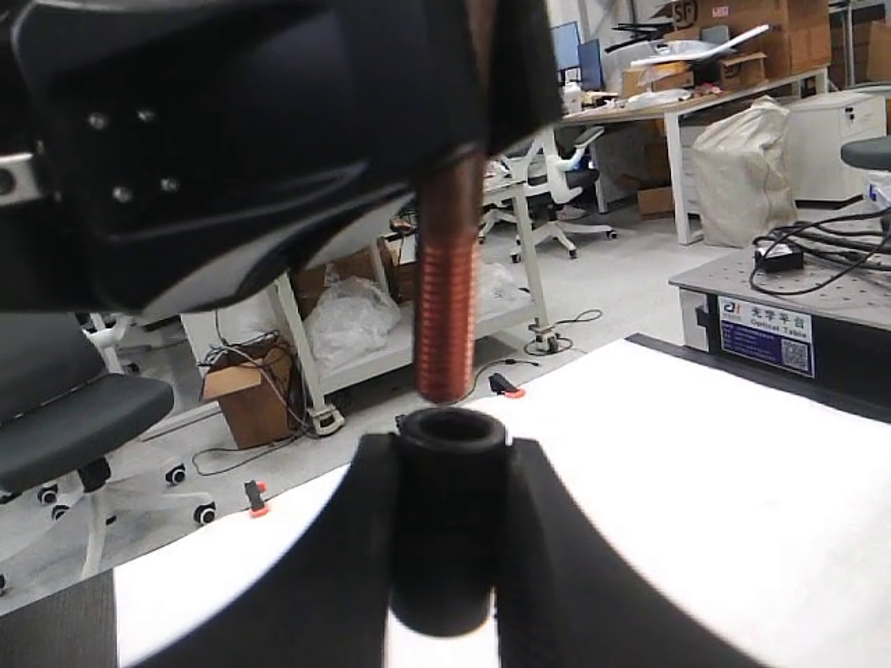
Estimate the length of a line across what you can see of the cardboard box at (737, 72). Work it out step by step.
Actual span ≈ 27.8 cm
Endpoints: (720, 75), (764, 68)
Apparent span = √((764 − 720)² + (75 − 68)²) = 45 px
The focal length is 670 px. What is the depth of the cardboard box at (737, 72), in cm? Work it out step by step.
Depth = focal length × actual span ÷ apparent span = 670 × 27.8 ÷ 45 = 413.9 cm
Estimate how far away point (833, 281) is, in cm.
74.5
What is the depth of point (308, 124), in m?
0.10
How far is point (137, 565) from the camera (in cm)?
63.4
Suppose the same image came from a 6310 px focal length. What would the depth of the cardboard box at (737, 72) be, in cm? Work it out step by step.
Depth = focal length × actual span ÷ apparent span = 6310 × 27.8 ÷ 45 = 3898.2 cm
